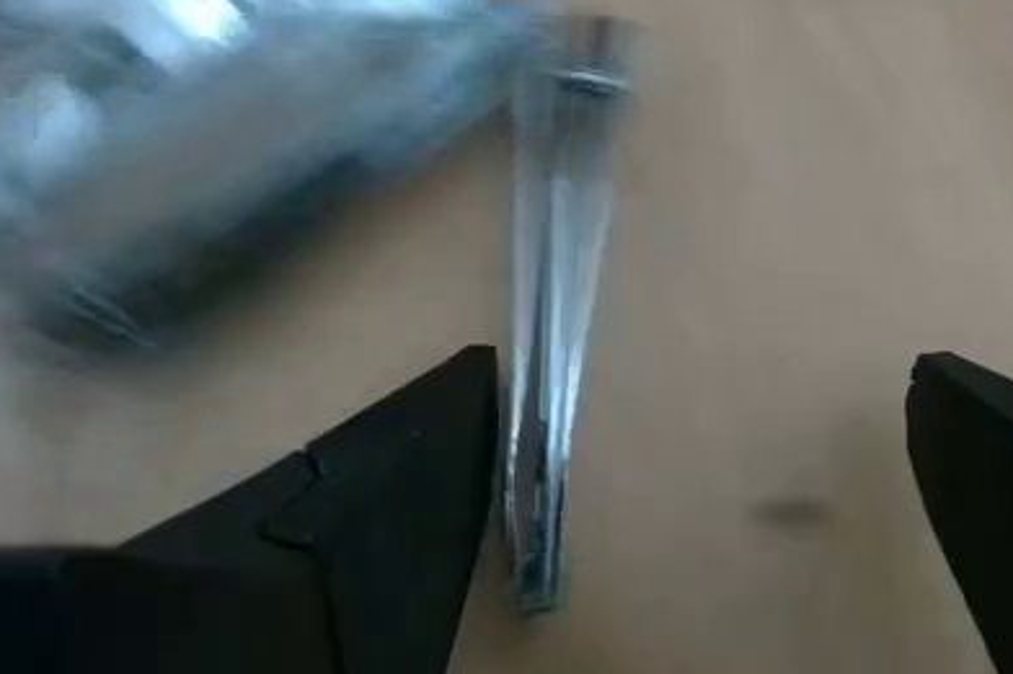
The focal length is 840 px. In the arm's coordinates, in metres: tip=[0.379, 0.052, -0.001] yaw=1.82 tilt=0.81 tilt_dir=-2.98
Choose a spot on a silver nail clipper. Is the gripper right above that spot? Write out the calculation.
Silver nail clipper: at (569, 102)
Where the gripper would land: (692, 385)
Gap right in the picture ≈ -0.018 m
Gap up in the picture ≈ 0.041 m
Picture right, in the arm's axes = (cos(yaw), sin(yaw)) = (cos(1.82), sin(1.82)) = (-0.247, 0.969)
Picture up, in the arm's axes = (-sin(yaw), cos(yaw)) = (-0.969, -0.247)
Move = gap right · picture right + gap up · picture up = -0.018 · (-0.247, 0.969) + 0.041 · (-0.969, -0.247) = (-0.035, -0.028) m
Target = tip + move = (0.379, 0.052) + (-0.035, -0.028) = (0.344, 0.024) m
Distance to move = √((-0.035)² + (-0.028)²) = 0.045 m
Lined up (within 0.02 m)? 0.045 ≥ 0.02, so no
